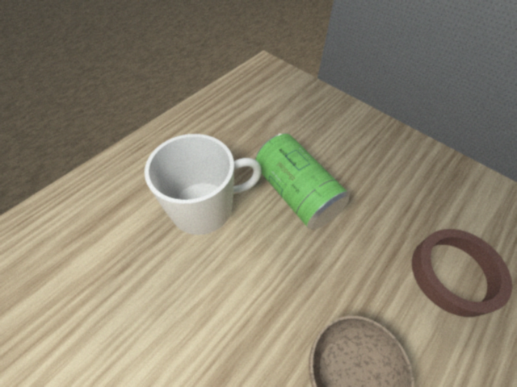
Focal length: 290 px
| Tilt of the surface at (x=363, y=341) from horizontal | 52 degrees |
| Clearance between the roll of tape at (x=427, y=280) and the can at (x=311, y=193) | 99 millimeters |
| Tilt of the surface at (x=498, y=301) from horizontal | 1 degree |
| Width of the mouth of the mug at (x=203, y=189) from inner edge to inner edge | 89 millimeters |
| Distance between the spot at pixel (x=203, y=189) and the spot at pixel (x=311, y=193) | 156 millimeters |
